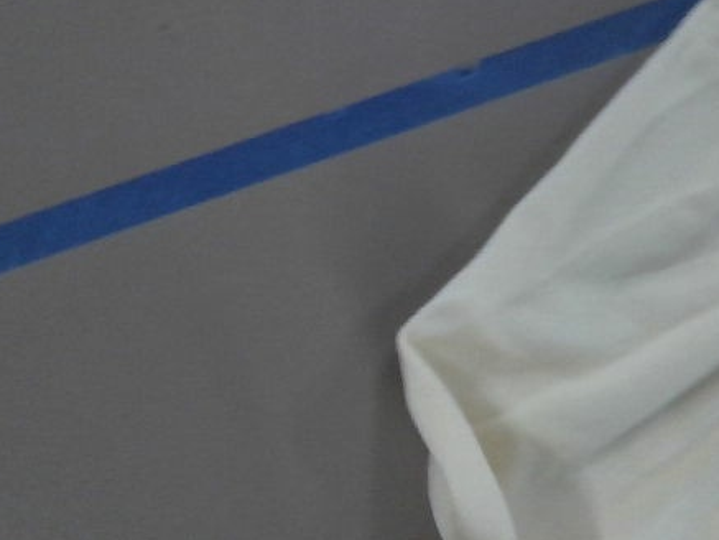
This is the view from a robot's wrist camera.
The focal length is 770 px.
Estimate the distance between the camera and the point at (45, 516). (in centimeters) Reply in plain English.
17.3 cm from the camera.
Tell me how far into the scene the point at (718, 176) sits, measured from the camera. (in centimeters) Reply in plain English.
Its depth is about 17.9 cm.
Find the distance between the point at (525, 391) and the camera. (in centimeters) Reply in plain English.
That's 17.4 cm.
What's the camera's distance to the point at (624, 484) in centimeters? Reply in plain English.
That's 17.6 cm.
